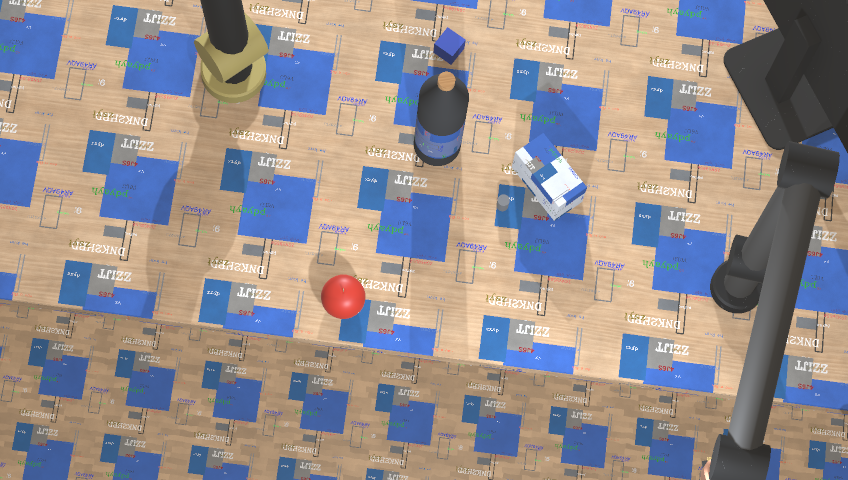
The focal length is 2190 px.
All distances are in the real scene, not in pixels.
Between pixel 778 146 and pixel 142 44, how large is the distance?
1201 millimetres

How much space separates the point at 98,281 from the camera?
3951 millimetres

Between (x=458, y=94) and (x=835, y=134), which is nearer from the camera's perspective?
(x=458, y=94)

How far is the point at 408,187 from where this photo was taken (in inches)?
158.85

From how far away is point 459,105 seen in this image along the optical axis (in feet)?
12.535

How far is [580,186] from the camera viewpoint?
13.008ft

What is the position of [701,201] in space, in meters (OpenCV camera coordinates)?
(0.513, -0.071, 4.053)

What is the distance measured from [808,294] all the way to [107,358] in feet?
5.174

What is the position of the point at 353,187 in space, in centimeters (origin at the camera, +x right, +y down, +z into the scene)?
(-13.0, -9.6, 403.0)

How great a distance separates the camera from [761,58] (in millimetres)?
4138

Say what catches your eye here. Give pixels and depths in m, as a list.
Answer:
- monitor [796, 72]: 3.970 m
- bottle [440, 119]: 3.829 m

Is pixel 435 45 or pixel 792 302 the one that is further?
pixel 435 45

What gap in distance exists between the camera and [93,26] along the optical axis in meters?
4.106

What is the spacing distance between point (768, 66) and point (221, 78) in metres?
1.031

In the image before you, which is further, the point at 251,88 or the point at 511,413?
the point at 511,413

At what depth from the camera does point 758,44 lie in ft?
13.605

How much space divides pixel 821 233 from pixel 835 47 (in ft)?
1.301

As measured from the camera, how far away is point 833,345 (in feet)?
13.049
